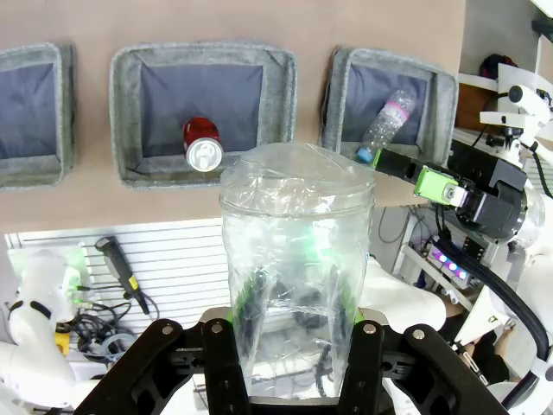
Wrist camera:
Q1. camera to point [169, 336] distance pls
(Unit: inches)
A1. 4 inches

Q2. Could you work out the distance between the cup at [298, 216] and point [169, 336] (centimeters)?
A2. 6 centimeters

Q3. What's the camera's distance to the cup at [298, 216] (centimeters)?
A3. 9 centimeters

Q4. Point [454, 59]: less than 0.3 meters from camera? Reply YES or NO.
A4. NO

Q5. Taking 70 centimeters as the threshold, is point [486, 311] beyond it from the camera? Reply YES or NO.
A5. YES

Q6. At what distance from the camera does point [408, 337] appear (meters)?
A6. 0.10 meters

